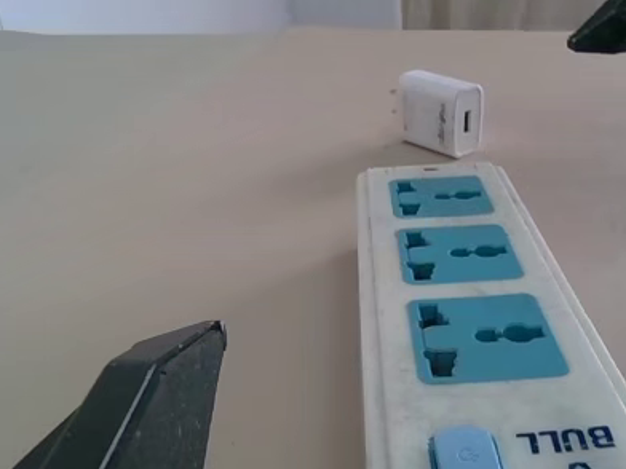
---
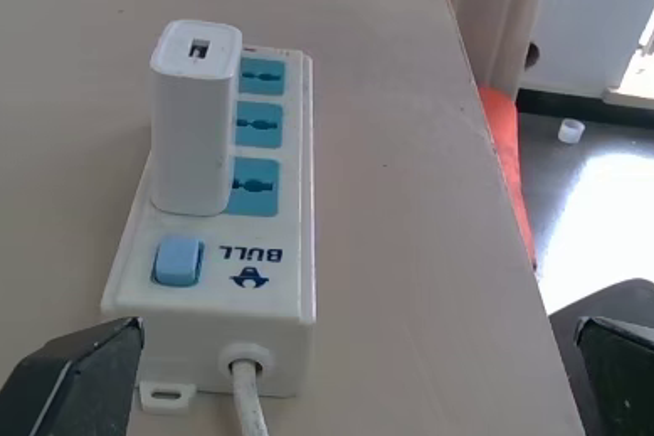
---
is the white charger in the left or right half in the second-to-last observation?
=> right
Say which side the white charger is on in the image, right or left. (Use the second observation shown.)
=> left
